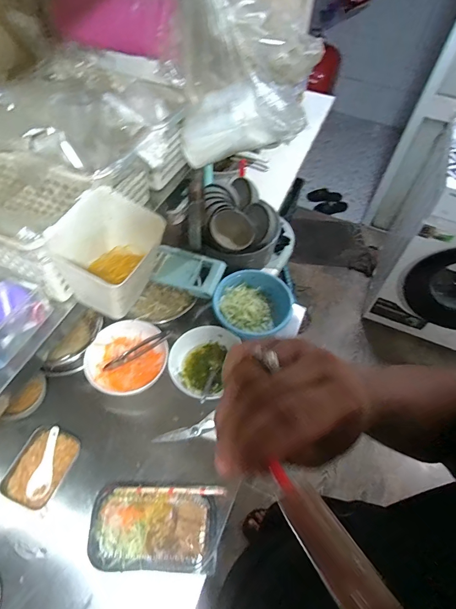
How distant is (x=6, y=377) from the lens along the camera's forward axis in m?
0.447

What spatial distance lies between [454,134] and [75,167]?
1.497 m

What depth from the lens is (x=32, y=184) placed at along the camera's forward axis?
0.504m

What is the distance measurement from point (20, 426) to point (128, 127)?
2.137 feet

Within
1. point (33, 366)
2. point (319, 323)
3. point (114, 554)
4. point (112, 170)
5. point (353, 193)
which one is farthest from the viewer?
point (353, 193)

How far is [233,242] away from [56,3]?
573 millimetres

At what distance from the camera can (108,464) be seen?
768mm

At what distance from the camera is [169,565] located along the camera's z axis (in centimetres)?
61.4

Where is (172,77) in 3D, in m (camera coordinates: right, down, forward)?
(-0.089, -0.363, 0.572)

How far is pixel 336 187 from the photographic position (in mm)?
2716

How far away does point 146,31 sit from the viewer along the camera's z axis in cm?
54.7

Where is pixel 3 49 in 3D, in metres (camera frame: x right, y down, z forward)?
(-0.390, -0.442, 0.622)

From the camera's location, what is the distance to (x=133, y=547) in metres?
0.615

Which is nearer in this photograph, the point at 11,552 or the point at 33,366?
the point at 11,552

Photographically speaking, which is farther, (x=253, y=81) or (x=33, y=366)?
(x=33, y=366)

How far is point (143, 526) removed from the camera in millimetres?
629

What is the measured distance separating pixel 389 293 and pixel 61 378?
1.482 metres

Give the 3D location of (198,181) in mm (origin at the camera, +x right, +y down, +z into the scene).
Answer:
(-65, -270, 785)

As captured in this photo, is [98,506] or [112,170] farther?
[98,506]

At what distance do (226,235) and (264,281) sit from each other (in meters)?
0.157

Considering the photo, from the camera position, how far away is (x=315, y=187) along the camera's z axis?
274.6 cm

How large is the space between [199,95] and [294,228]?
194.0 centimetres

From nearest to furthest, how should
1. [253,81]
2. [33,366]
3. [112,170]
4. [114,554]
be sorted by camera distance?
[112,170], [253,81], [114,554], [33,366]
